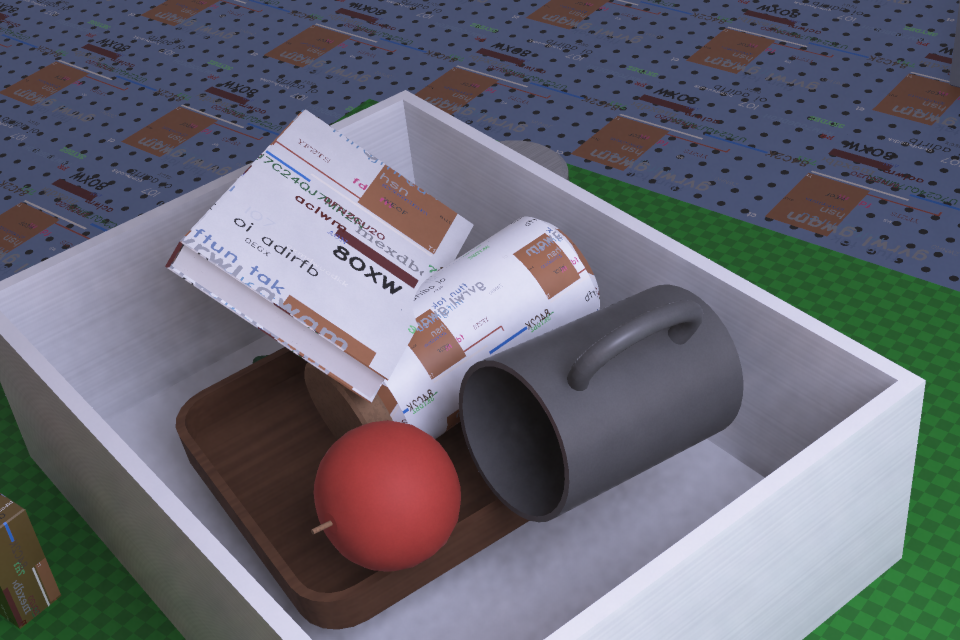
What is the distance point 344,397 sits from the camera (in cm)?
70.2

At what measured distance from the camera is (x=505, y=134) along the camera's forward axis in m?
2.55

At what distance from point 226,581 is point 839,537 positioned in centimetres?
28.3

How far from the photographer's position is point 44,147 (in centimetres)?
266.7

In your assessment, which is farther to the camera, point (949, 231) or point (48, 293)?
point (949, 231)

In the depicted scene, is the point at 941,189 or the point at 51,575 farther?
the point at 941,189

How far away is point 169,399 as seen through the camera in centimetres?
86.9

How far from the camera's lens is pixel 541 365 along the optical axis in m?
0.63

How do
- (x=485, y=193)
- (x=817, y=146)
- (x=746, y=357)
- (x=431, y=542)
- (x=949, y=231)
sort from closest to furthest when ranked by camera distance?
(x=431, y=542) → (x=746, y=357) → (x=485, y=193) → (x=949, y=231) → (x=817, y=146)

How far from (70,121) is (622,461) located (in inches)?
90.82

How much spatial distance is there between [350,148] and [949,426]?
1.218ft

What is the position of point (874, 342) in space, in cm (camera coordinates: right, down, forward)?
(23.8, 1.4, 85.3)

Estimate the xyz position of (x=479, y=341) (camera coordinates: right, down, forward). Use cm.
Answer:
(0.0, 1.1, 72.4)

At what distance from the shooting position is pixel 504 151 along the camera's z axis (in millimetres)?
836

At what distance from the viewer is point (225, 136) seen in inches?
103.77

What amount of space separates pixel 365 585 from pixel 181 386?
0.854 feet

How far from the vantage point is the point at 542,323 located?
2.431 ft

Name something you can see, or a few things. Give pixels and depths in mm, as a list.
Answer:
- mug (599,400): 630 mm
- book (323,252): 720 mm
